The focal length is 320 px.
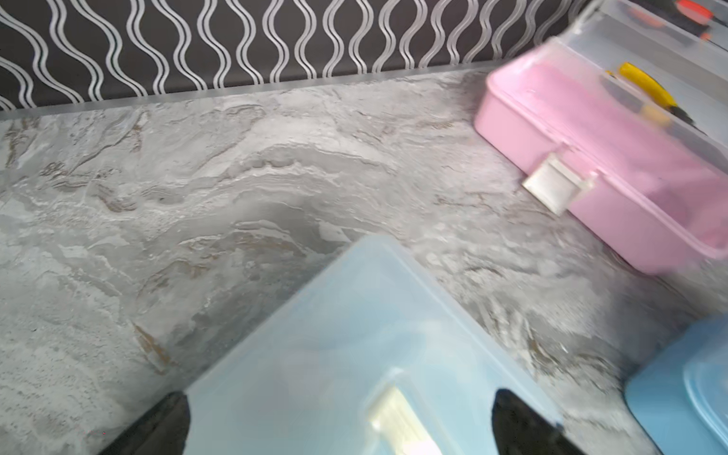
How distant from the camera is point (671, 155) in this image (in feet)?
1.32

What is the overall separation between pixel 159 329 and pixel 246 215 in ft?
0.40

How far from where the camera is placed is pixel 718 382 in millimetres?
250

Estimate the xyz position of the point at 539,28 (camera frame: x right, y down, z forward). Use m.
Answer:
(0.285, -0.305, 0.512)

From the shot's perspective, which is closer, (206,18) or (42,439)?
(42,439)

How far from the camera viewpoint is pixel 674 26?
16.51 inches

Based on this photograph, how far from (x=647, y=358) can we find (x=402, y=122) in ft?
1.08

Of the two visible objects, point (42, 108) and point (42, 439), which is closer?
point (42, 439)

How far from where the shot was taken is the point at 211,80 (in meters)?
0.42

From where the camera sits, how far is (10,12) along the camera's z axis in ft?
0.96

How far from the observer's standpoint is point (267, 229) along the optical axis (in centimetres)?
33.0

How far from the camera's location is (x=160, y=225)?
0.32 m

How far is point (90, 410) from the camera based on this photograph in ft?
0.82

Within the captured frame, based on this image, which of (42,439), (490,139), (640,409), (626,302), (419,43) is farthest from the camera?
(419,43)

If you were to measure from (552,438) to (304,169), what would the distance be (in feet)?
1.06

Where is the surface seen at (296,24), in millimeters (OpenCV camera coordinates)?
(-92, -256, 401)

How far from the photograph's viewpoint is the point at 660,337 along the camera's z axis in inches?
13.21

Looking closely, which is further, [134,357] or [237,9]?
[237,9]

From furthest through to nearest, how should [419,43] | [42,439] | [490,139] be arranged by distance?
1. [419,43]
2. [490,139]
3. [42,439]

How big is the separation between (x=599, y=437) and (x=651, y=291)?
15.1 centimetres

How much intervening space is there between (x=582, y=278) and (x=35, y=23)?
63.6 cm

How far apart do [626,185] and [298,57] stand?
415mm

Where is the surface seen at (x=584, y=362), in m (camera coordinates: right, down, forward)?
(0.197, 0.111, 0.317)
